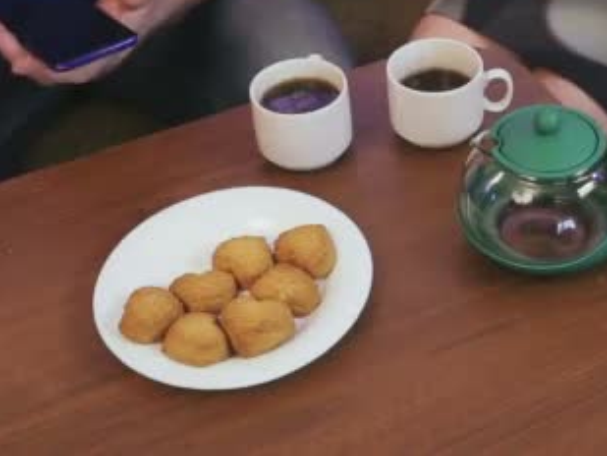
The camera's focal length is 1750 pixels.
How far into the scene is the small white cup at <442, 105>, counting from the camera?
1.57 meters.
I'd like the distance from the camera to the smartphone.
1.70 meters.
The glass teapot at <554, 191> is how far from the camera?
1.47 meters.
